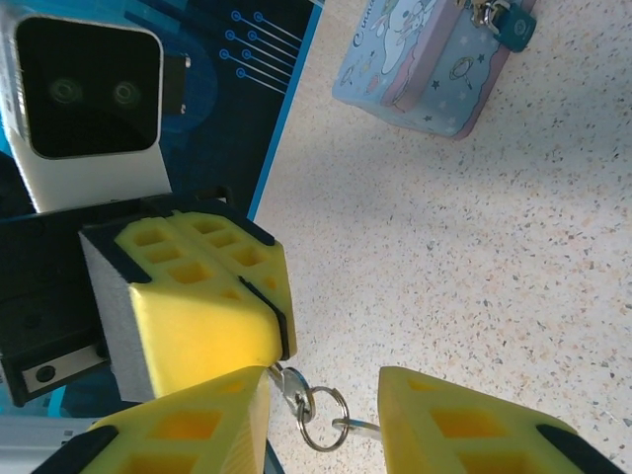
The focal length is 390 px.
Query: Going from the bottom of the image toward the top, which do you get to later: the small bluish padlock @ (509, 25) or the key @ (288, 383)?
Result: the small bluish padlock
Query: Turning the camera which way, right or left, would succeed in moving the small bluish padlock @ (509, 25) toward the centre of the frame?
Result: right
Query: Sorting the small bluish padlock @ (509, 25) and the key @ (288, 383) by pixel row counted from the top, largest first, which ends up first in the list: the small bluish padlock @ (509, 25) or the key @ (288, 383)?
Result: the key
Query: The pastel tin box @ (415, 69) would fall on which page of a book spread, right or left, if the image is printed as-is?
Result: right
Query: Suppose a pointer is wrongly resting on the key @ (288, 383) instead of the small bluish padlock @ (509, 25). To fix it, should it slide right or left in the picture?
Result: right
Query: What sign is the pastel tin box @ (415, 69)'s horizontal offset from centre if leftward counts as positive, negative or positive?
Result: negative
